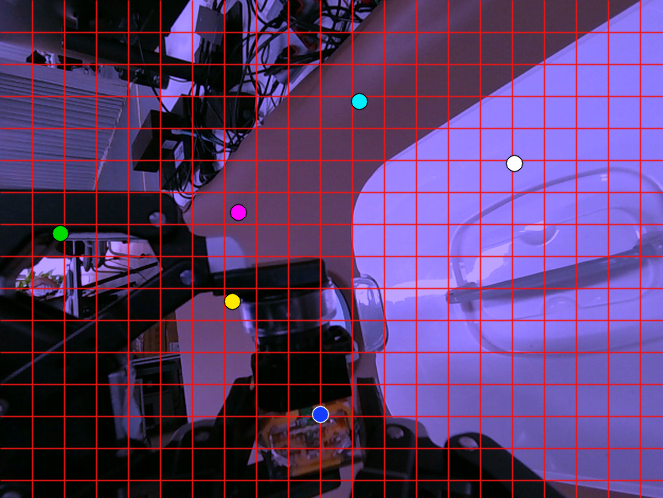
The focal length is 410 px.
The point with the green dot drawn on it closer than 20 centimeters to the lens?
Yes.
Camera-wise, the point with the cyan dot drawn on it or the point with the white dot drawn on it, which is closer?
point with the white dot drawn on it
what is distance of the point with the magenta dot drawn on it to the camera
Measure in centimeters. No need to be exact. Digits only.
89
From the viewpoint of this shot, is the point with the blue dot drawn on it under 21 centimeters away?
Yes.
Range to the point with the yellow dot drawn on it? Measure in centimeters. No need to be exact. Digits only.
95
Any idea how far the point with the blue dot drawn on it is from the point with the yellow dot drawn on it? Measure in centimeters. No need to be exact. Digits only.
85
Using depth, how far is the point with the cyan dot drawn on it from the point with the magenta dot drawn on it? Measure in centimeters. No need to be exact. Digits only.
42
